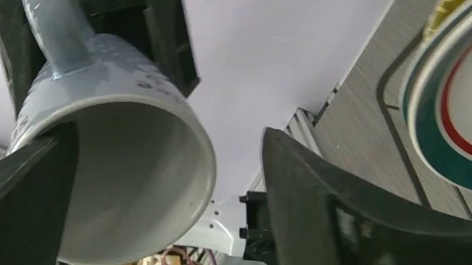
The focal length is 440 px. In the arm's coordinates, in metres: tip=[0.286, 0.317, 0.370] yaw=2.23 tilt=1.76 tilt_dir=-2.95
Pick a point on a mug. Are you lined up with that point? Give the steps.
Mug: pixel (121, 142)
Going straight down, the gripper lands at: (199, 144)
Error right in the image ≈ -0.025 m
Error up in the image ≈ 0.025 m
Image right, in the arm's axes = (cos(yaw), sin(yaw)) = (cos(2.23), sin(2.23)) = (-0.612, 0.790)
Image up, in the arm's axes = (-sin(yaw), cos(yaw)) = (-0.790, -0.612)
Move = error right × image right + error up × image up = -0.025 × (-0.612, 0.790) + 0.025 × (-0.790, -0.612) = (-0.004, -0.035) m
Goal = tip + move = (0.286, 0.317) + (-0.004, -0.035) = (0.282, 0.282) m
Length of the move = √((-0.004)² + (-0.035)²) = 0.035 m
Lined up (within 0.02 m)? 0.035 ≥ 0.02, so no
